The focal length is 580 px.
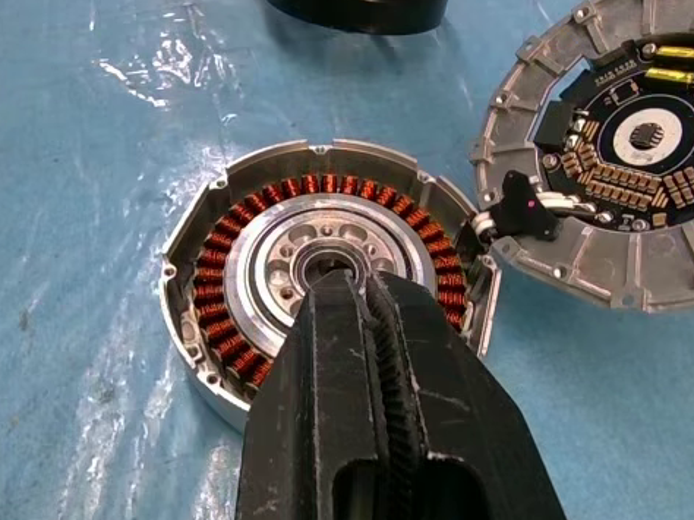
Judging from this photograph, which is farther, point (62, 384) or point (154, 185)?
point (154, 185)

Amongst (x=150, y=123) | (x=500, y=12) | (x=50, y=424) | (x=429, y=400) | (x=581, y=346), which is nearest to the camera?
(x=429, y=400)

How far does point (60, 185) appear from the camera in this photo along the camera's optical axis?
0.677ft

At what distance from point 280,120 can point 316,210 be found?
77mm

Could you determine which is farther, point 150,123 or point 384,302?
point 150,123

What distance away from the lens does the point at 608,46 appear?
6.22 inches

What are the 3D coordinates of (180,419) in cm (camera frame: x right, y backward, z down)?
(-4.8, -16.5, 4.6)

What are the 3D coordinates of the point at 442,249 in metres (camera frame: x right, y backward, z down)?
(0.027, -0.169, -0.003)

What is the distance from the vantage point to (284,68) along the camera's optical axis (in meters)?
0.252

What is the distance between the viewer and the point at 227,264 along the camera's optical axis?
0.158 m

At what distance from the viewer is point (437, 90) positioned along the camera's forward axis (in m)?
0.250

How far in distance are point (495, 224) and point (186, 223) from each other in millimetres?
86

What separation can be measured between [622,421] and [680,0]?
11.6cm

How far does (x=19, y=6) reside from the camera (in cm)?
26.4

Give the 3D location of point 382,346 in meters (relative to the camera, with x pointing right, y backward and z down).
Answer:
(0.005, -0.079, 0.012)

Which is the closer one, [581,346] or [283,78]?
[581,346]

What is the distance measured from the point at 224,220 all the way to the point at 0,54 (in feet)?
0.539

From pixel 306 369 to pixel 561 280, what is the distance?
0.322 ft

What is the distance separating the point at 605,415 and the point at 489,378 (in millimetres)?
124

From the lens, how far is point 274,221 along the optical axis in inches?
6.61

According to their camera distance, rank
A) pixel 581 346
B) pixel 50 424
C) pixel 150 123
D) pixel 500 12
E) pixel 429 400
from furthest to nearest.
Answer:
1. pixel 500 12
2. pixel 150 123
3. pixel 581 346
4. pixel 50 424
5. pixel 429 400

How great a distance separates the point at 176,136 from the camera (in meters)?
0.224

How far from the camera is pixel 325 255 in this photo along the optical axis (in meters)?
0.164
